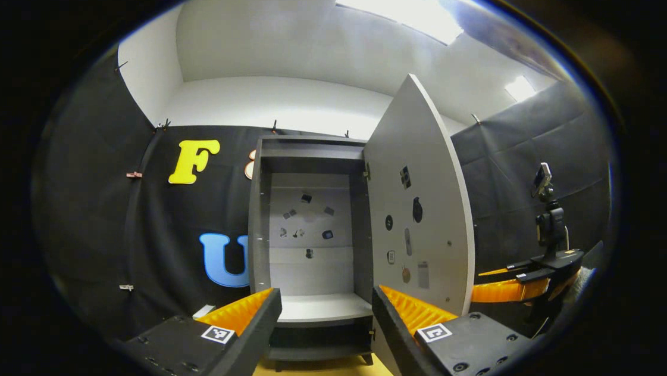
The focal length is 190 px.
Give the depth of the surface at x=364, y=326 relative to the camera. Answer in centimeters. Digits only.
51.5

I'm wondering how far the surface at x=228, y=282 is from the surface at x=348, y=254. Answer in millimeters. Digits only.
597

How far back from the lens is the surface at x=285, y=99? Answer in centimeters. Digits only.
146.3

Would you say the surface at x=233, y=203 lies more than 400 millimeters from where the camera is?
yes

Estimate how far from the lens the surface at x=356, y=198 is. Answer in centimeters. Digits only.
75.6

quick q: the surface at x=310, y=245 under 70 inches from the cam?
yes

